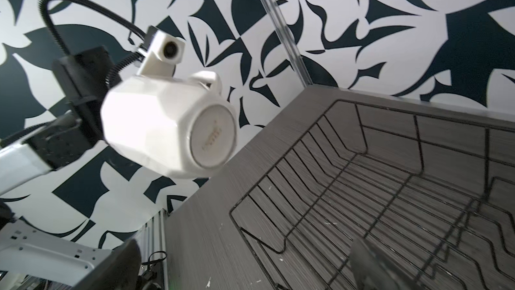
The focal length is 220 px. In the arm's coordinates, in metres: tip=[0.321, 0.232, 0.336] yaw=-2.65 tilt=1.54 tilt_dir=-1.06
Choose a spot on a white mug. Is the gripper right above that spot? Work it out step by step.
White mug: pixel (170, 126)
Spot straight below the gripper: below the picture
Offset right in the picture ≈ -0.031 m
Offset up in the picture ≈ 0.068 m
Picture right, in the arm's axes = (cos(yaw), sin(yaw)) = (cos(-2.65), sin(-2.65)) = (-0.882, -0.472)
Picture up, in the arm's axes = (-sin(yaw), cos(yaw)) = (0.472, -0.882)
Move = offset right · picture right + offset up · picture up = -0.031 · (-0.882, -0.472) + 0.068 · (0.472, -0.882) = (0.059, -0.045) m
Goal = tip + move = (0.321, 0.232) + (0.059, -0.045) = (0.380, 0.187) m
Distance to move = √(0.059² + (-0.045)²) = 0.074 m
Lined up (within 0.02 m)? 0.074 ≥ 0.02, so no
